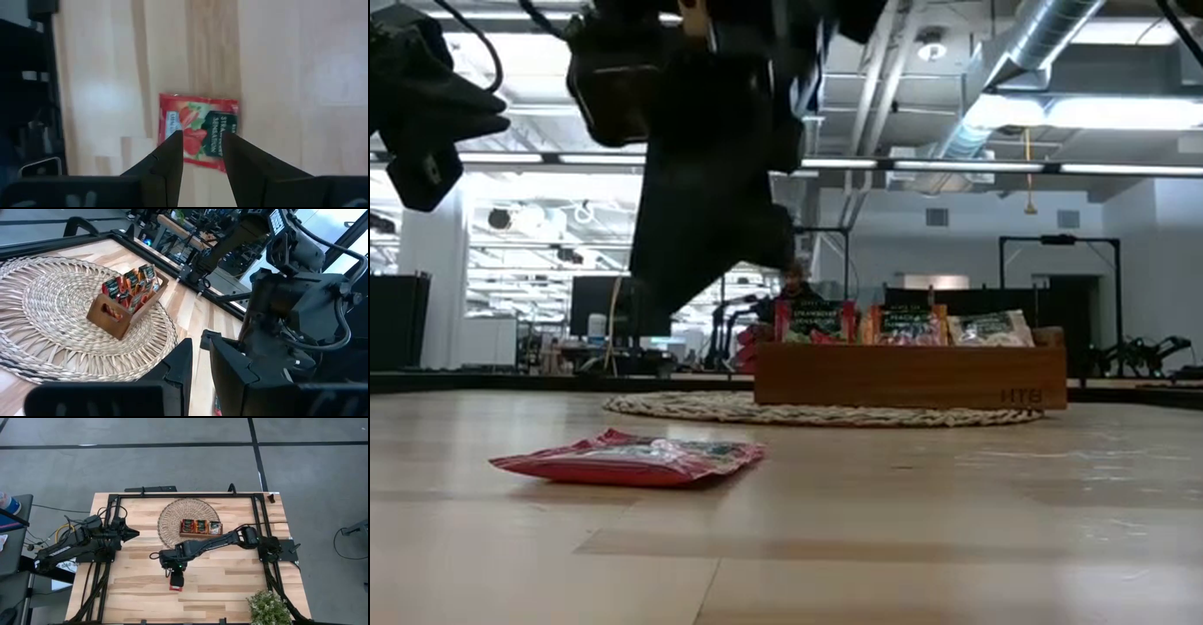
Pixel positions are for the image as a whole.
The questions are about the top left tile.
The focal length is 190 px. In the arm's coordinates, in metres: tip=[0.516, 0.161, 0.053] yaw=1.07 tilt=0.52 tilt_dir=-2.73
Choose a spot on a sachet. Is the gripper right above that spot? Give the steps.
Sachet: at (198, 129)
Spot straight below the gripper: (222, 124)
Offset right in the picture ≈ -0.020 m
Offset up in the picture ≈ -0.007 m
Picture right, in the arm's axes = (cos(yaw), sin(yaw)) = (cos(1.07), sin(1.07)) = (0.480, 0.877)
Picture up, in the arm's axes = (-sin(yaw), cos(yaw)) = (-0.877, 0.480)
Move = offset right × picture right + offset up × picture up = -0.020 × (0.480, 0.877) + (-0.007) × (-0.877, 0.480) = (-0.003, -0.021) m
New position = tip + move = (0.516, 0.161) + (-0.003, -0.021) = (0.513, 0.140) m
Distance to move = √((-0.003)² + (-0.021)²) = 0.021 m
Lined up (within 0.02 m)? 0.021 ≥ 0.02, so no
